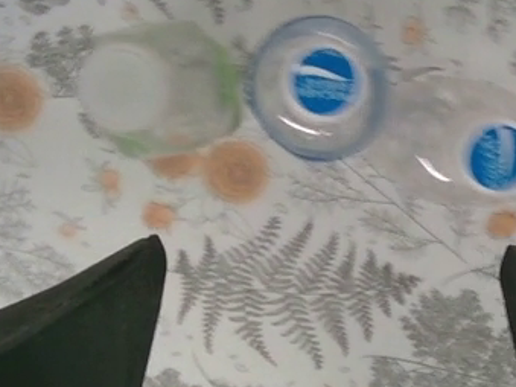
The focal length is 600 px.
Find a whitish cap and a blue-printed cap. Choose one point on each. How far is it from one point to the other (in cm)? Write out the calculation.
Whitish cap: pixel (131, 87), depth ≈ 21.6 cm
Blue-printed cap: pixel (500, 156), depth ≈ 22.1 cm
Offset in the image plane ≈ 13.7 cm
Depth offset = 22.1 - 21.6 = 0.5 cm
Total distance = sqrt(offset in the image plane^2 + depth offset^2) = sqrt(13.7^2 + 0.5^2) = 13.7 cm
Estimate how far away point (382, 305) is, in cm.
39.3
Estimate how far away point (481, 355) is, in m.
0.400
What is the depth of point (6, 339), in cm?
8.3
